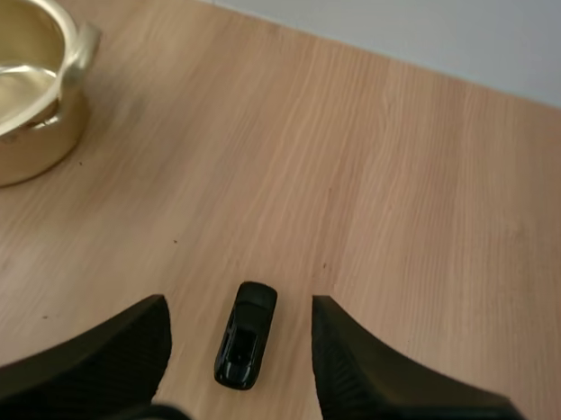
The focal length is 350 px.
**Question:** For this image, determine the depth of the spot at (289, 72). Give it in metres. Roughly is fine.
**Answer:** 0.35

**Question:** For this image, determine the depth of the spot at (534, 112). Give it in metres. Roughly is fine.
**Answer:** 0.36

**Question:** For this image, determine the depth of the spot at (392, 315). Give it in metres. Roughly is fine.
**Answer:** 0.25

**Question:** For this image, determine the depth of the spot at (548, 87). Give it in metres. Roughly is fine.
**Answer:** 0.35

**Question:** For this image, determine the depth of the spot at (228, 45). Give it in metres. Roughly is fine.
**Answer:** 0.36

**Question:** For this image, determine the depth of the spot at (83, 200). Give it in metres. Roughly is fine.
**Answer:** 0.27

